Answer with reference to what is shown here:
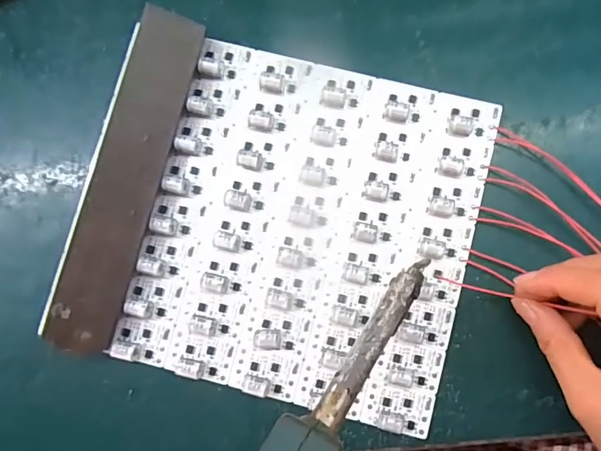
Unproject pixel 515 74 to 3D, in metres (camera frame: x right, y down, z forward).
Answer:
(0.134, -0.095, 0.279)

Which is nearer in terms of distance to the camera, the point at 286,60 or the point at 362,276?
the point at 362,276

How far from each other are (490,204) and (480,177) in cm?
1.7

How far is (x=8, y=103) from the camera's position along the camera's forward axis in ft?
1.087

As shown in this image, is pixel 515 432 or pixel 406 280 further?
pixel 515 432

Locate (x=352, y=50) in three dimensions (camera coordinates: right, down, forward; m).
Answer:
(0.033, -0.111, 0.298)

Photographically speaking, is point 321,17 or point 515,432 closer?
point 515,432

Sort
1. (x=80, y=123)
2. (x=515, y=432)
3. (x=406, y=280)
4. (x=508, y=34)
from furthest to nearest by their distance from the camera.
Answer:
(x=80, y=123), (x=508, y=34), (x=515, y=432), (x=406, y=280)

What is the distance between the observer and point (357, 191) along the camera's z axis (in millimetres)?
286

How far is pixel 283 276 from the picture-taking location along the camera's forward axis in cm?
28.8

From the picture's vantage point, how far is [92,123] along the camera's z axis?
12.74 inches

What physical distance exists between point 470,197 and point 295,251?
4.32 inches

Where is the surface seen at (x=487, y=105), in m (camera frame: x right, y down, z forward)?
(0.115, -0.074, 0.278)

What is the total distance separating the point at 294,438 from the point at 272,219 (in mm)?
144

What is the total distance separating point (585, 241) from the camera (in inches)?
9.90

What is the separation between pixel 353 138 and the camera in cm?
29.0

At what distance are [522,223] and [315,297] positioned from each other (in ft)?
0.429

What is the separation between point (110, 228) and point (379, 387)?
0.584ft

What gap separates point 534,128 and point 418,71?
80mm

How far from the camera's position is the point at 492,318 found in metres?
0.262

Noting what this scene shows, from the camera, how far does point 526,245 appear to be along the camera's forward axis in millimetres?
264

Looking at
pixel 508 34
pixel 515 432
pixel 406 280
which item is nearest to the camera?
pixel 406 280

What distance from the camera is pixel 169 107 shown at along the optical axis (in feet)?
0.969
